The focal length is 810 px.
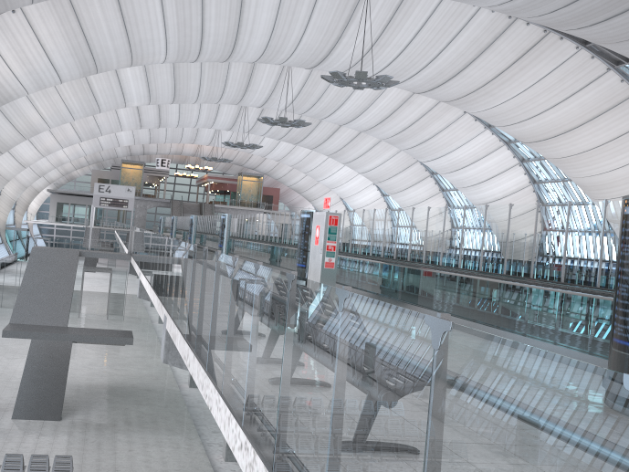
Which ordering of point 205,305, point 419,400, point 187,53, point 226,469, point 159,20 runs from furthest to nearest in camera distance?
1. point 187,53
2. point 159,20
3. point 226,469
4. point 205,305
5. point 419,400

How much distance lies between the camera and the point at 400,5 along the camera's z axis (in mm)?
43128

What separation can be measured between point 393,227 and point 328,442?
1777cm

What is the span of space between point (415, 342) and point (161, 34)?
143 feet

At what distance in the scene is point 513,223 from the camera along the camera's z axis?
48.8ft

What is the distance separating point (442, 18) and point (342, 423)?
43.2 m

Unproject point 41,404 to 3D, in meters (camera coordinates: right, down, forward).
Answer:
(-8.50, 5.26, 24.96)

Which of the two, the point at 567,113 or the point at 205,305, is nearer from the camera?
the point at 205,305

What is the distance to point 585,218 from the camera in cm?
1270

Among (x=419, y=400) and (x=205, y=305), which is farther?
(x=205, y=305)

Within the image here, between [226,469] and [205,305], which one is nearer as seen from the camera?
[205,305]

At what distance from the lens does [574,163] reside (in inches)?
2114

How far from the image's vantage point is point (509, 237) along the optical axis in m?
15.0

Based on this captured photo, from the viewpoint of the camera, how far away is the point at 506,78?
158 feet

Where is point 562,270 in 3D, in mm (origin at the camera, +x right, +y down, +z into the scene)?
(3963, 553, 13123)

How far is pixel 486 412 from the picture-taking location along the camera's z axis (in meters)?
2.03

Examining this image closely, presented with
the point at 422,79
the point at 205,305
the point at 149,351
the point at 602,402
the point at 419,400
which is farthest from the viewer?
the point at 422,79

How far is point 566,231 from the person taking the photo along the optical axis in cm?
1312

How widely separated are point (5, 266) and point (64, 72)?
1249cm

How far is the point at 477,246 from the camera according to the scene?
16195 mm

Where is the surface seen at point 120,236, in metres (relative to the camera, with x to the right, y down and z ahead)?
(-14.00, 0.07, 57.77)

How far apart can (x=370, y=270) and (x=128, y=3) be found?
28.2 m

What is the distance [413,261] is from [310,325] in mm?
15233
